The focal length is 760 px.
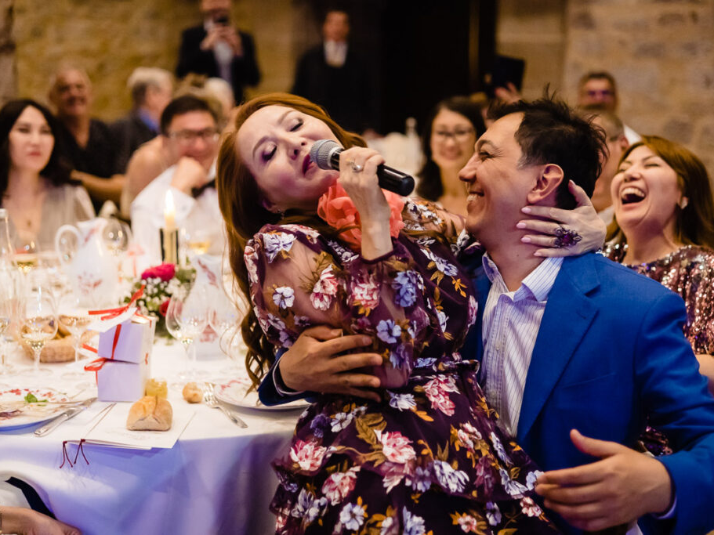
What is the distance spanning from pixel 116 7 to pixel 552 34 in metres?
4.36

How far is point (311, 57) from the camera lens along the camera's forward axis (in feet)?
25.1

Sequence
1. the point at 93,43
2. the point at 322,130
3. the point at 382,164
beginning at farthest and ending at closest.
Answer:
1. the point at 93,43
2. the point at 322,130
3. the point at 382,164

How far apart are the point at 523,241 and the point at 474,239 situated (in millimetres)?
222

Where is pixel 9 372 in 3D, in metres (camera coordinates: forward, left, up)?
(2.03, 0.92, -0.28)

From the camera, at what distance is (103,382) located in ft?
6.02

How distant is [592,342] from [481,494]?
0.38 m

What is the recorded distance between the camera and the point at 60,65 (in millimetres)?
7490

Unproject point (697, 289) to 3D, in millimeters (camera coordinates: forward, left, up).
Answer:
(2130, -963, -62)

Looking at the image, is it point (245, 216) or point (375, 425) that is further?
point (245, 216)

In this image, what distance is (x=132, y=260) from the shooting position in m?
3.01

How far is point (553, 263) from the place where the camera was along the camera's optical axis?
165 centimetres

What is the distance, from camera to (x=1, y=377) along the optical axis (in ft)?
6.52

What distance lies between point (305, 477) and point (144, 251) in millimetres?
1785

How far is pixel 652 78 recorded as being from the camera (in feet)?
21.1

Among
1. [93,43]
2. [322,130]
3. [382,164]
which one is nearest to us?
[382,164]

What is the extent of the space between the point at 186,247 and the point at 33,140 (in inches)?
52.9

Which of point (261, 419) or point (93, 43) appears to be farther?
point (93, 43)

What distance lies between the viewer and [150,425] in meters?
1.67

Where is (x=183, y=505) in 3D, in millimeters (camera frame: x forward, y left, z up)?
(1683, 384, -526)

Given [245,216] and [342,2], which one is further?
[342,2]

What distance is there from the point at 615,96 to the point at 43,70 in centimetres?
533

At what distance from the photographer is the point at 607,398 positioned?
1502 millimetres
